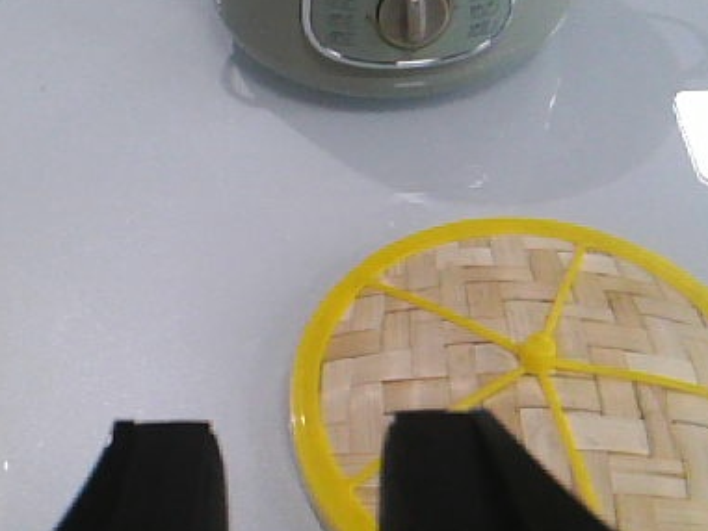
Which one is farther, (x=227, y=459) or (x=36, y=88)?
(x=36, y=88)

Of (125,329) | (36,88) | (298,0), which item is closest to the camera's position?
(125,329)

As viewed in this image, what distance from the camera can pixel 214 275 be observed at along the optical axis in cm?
49.8

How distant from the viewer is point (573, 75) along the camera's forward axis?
0.609 meters

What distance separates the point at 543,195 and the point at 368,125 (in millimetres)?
118

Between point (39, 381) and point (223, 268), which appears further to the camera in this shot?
point (223, 268)

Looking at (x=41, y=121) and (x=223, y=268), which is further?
(x=41, y=121)

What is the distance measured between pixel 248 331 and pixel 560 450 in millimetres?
169

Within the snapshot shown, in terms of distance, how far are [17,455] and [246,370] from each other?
0.379 feet

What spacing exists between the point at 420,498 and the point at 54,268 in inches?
17.47

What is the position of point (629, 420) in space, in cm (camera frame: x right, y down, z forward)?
(11.5, 6.5, 40.1)

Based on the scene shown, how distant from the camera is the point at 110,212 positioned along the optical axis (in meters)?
0.530

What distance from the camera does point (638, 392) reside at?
40.9 cm

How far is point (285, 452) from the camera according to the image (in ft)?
1.413

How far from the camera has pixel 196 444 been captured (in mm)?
101

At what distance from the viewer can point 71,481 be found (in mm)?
418

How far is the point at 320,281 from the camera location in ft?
1.627

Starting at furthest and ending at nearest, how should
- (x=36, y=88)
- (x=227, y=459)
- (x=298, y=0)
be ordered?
(x=36, y=88) > (x=298, y=0) > (x=227, y=459)

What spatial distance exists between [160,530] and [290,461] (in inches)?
13.71

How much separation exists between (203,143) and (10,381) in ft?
0.639

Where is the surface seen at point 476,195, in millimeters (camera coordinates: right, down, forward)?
(71, -41, 539)

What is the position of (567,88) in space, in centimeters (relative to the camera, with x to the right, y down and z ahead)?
(13.7, -11.5, 60.1)

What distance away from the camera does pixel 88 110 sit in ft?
1.941
